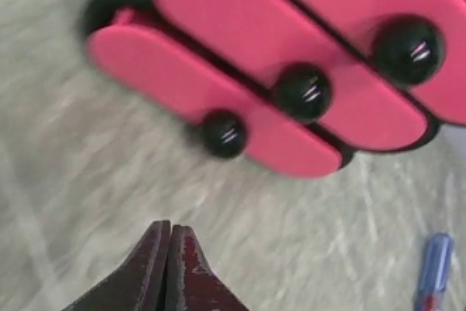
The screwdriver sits 48 cm from the camera.
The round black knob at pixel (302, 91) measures 3 cm across.
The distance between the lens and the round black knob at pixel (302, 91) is 27 cm.
